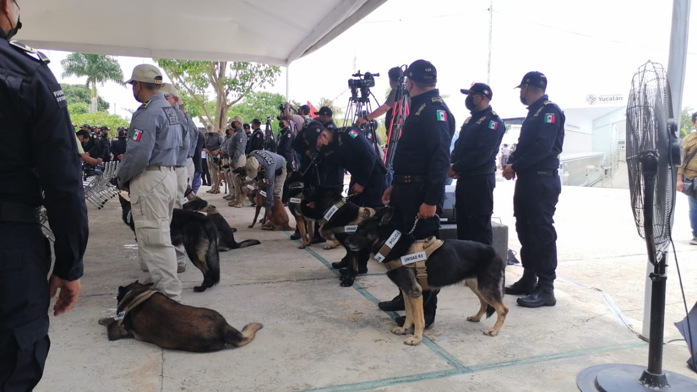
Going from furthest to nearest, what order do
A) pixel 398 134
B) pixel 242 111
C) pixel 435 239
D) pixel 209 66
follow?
pixel 242 111, pixel 209 66, pixel 398 134, pixel 435 239

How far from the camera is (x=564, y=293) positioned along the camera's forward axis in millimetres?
4422

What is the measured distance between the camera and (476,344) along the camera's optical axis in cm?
324

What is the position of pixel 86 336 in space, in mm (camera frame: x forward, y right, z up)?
(3270, -1805, -971)

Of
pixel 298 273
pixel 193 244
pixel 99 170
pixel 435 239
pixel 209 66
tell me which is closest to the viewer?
pixel 435 239

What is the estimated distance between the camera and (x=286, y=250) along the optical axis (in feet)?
20.1

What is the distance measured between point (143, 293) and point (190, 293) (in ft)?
3.75

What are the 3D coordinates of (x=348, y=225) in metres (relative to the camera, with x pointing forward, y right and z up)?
(4.66, 0.00, -0.29)

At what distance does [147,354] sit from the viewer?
118 inches

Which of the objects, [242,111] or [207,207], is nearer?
[207,207]

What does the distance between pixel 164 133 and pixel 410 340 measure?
2413mm

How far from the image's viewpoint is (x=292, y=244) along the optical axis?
258 inches

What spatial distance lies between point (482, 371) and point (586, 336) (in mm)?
1070

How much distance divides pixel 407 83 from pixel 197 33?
614 cm

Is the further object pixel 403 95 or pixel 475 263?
pixel 403 95

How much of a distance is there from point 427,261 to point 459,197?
1.28 metres

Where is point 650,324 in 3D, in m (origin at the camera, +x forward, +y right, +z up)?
(2.64, 1.68, -0.71)

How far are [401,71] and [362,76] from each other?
107cm

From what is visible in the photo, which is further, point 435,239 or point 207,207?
point 207,207

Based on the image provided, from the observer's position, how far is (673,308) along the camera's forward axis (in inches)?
161

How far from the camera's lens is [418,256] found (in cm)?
320

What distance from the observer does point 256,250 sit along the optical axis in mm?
6129

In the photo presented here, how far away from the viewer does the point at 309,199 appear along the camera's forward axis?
514 cm
